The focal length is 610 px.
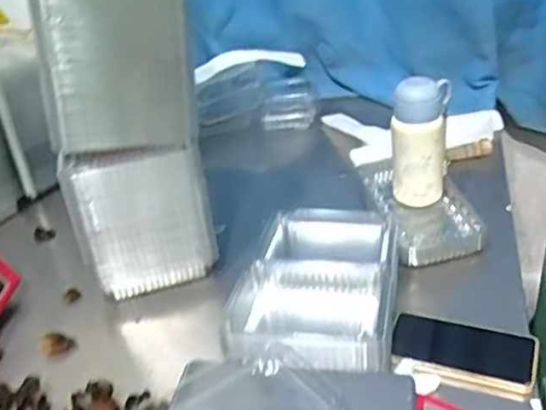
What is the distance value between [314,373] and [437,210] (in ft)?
1.40

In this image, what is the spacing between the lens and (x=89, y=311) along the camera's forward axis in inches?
34.67

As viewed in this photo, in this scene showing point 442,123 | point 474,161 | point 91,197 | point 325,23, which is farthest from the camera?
point 325,23

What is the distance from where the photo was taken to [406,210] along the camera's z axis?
92.2cm

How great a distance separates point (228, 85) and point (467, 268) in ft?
2.17

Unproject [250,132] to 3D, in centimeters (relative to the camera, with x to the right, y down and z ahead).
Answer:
(-4.6, -14.7, 124.3)

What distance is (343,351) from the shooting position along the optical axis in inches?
23.25

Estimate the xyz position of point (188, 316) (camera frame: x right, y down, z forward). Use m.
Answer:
(-0.112, 0.149, 0.818)

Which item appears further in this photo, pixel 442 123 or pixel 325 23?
pixel 325 23

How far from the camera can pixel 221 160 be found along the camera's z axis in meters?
1.26

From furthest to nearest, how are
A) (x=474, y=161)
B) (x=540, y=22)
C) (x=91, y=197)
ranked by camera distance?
(x=540, y=22), (x=474, y=161), (x=91, y=197)

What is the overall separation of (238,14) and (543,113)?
707 mm

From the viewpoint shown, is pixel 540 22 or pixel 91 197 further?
pixel 540 22

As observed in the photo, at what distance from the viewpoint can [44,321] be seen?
851mm

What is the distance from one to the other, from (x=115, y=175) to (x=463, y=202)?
0.50m

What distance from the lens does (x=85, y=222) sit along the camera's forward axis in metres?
0.79

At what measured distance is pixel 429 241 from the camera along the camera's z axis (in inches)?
33.23

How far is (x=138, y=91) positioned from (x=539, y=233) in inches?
46.04

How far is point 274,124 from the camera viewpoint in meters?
1.26

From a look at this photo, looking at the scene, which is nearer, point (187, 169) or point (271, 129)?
point (187, 169)

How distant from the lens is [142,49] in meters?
0.73

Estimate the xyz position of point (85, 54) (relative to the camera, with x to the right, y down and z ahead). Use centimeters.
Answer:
(-21.6, -17.4, 71.9)

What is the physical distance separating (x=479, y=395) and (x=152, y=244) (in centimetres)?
45.0
